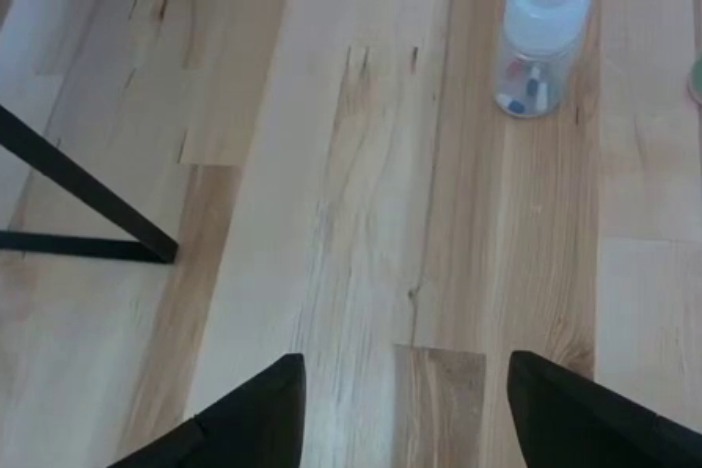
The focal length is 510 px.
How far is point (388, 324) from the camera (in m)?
0.233
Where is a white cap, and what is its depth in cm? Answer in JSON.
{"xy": [545, 22], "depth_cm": 20.1}
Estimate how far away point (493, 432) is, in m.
0.211
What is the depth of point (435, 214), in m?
0.246
